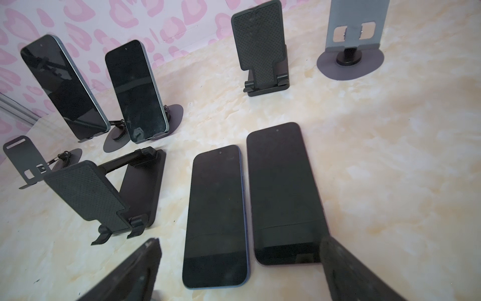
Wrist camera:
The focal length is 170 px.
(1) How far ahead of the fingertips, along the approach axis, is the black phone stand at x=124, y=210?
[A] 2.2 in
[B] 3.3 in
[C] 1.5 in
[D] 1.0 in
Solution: [B] 3.3 in
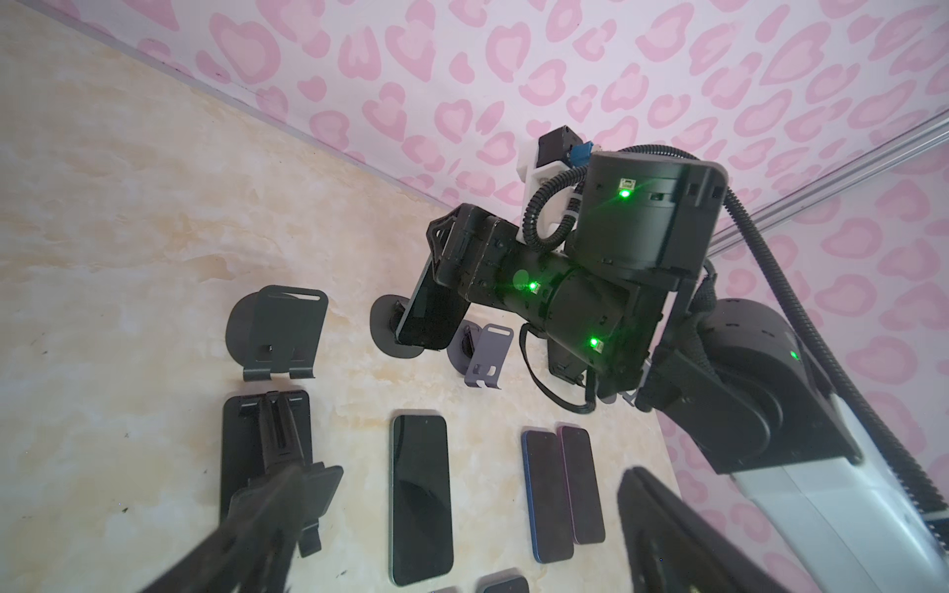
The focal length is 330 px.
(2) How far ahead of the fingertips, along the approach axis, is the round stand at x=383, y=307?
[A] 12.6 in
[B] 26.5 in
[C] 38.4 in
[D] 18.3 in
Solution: [A] 12.6 in
